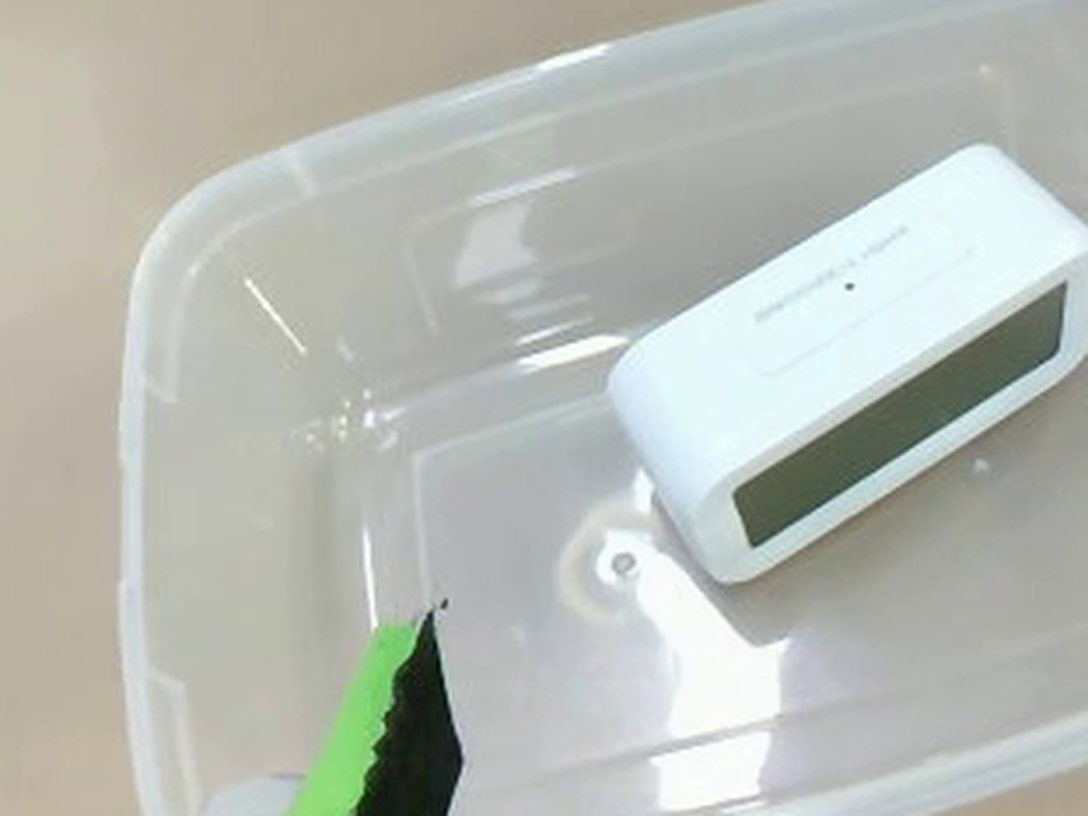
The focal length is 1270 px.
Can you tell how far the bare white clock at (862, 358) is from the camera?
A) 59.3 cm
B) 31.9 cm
B) 31.9 cm

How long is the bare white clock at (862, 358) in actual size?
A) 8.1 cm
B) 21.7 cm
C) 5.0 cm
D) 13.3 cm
D) 13.3 cm

